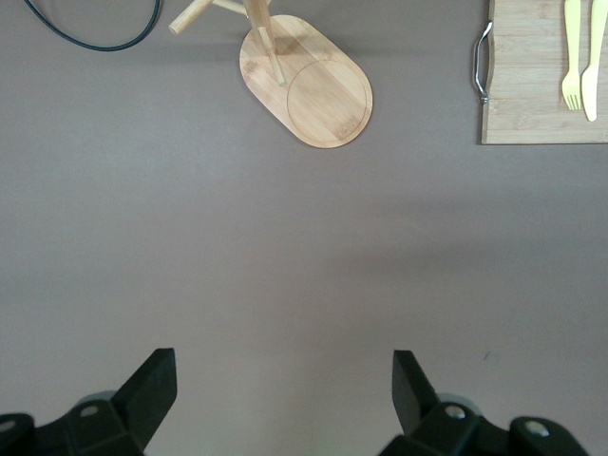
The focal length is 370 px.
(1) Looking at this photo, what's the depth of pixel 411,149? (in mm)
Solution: I'd estimate 577 mm.
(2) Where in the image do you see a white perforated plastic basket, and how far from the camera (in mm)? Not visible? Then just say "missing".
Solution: missing
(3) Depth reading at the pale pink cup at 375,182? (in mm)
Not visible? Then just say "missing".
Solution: missing
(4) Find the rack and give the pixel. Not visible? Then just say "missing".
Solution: 317,85
